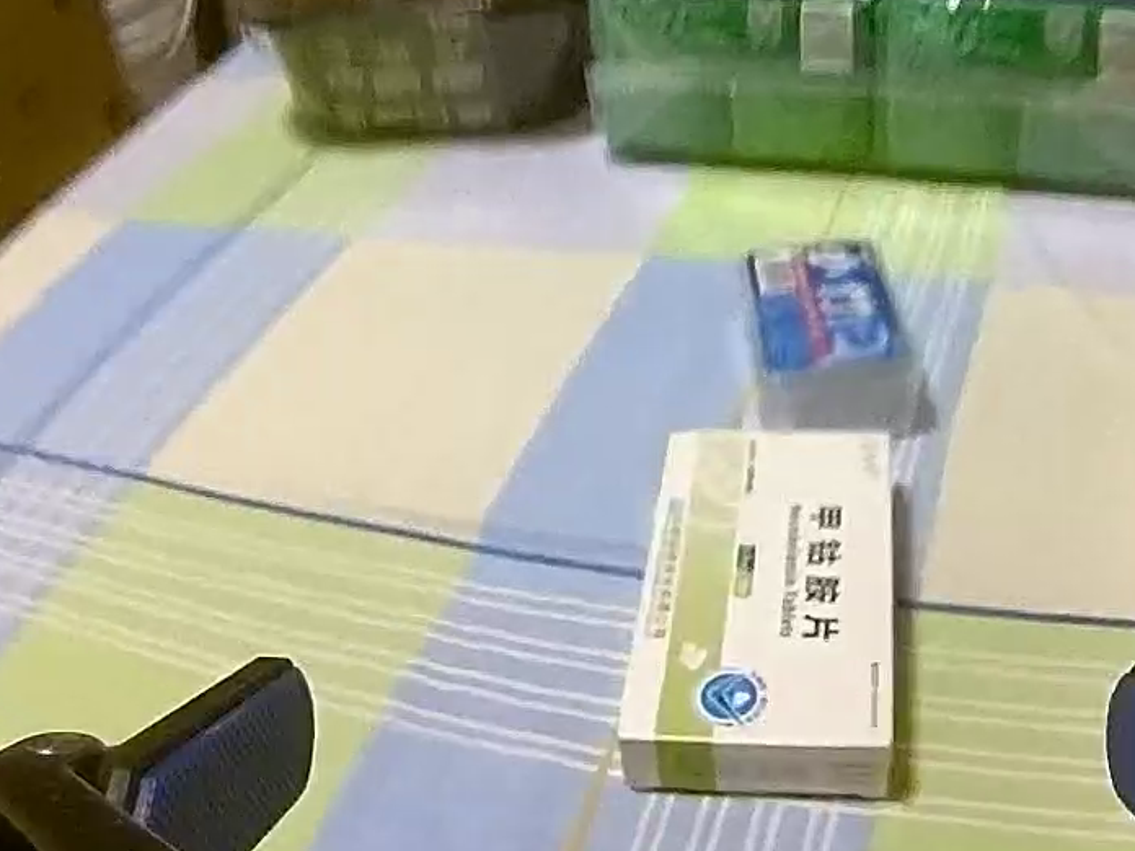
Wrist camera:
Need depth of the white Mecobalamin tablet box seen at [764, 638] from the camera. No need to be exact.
33 centimetres
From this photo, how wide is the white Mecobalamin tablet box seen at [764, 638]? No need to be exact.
7 centimetres
